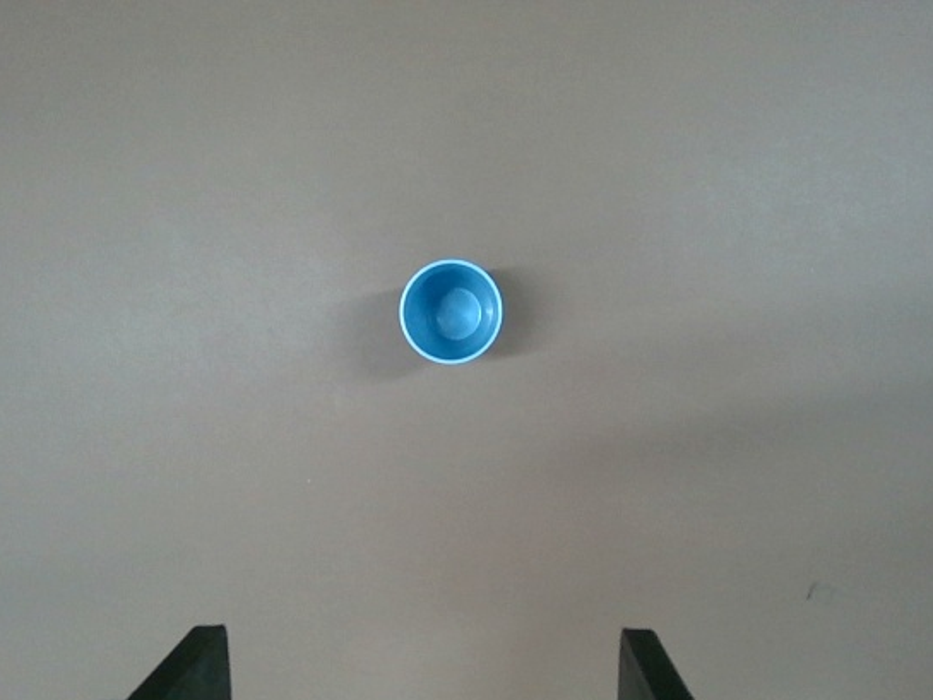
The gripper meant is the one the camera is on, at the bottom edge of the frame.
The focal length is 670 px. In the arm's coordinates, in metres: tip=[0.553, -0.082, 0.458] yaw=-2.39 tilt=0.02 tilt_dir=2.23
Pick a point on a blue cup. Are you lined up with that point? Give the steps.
Blue cup: pixel (451, 303)
Going straight down, the gripper lands at: (456, 433)
Gap right in the picture ≈ -0.002 m
Gap up in the picture ≈ 0.118 m
Picture right, in the arm's axes = (cos(yaw), sin(yaw)) = (cos(-2.39), sin(-2.39)) = (-0.731, -0.683)
Picture up, in the arm's axes = (-sin(yaw), cos(yaw)) = (0.683, -0.731)
Move = gap right × picture right + gap up × picture up = -0.002 × (-0.731, -0.683) + 0.118 × (0.683, -0.731) = (0.082, -0.085) m
New position = tip + move = (0.553, -0.082) + (0.082, -0.085) = (0.635, -0.167) m
Length of the move = √(0.082² + (-0.085)²) = 0.118 m
Lined up (within 0.02 m)? 0.118 ≥ 0.02, so no
